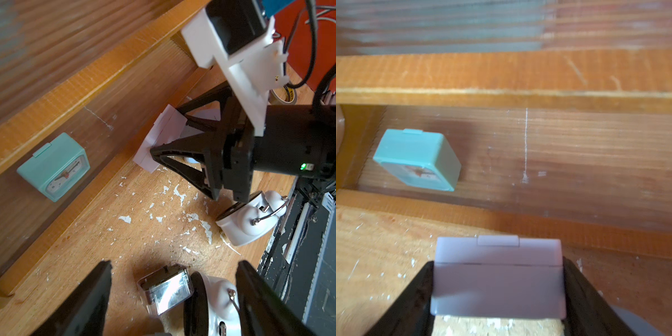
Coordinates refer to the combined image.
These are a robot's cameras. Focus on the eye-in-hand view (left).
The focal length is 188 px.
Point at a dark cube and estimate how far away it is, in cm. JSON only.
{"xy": [166, 288], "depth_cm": 21.8}
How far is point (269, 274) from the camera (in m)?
0.34
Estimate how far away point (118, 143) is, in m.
0.31
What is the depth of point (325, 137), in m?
0.15
